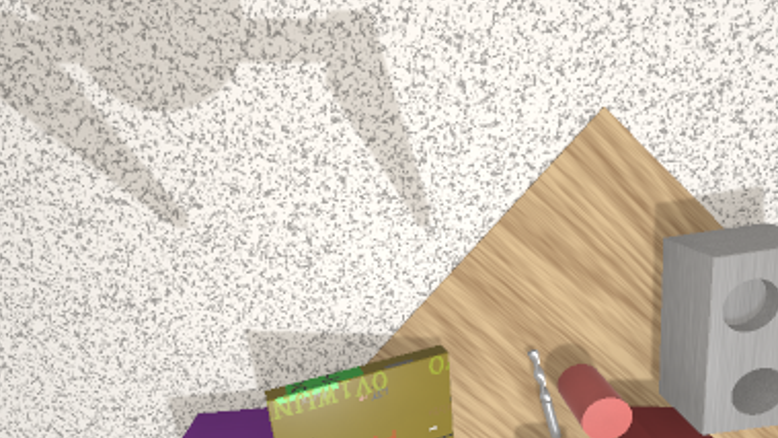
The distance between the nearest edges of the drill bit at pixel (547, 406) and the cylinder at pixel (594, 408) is 0.006 m.
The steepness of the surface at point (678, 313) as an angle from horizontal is 90°.
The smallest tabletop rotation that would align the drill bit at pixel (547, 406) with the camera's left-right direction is 71°.
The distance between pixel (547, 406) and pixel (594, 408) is 0.036 m.
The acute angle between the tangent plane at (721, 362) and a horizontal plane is 0°.
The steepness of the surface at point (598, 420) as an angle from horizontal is 0°.
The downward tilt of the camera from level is 79°.
